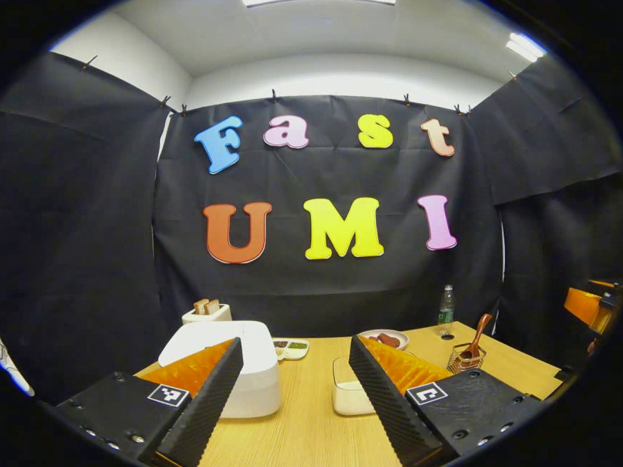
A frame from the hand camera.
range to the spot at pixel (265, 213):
100.9 cm.
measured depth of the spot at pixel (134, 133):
77.4 cm.
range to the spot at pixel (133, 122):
75.5 cm.
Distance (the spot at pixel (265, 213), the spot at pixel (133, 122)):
92.3 cm.
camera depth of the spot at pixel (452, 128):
107.3 cm.
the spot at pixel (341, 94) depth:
111.4 cm.
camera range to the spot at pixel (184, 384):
7.1 cm.
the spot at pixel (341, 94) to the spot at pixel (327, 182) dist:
68.5 cm.
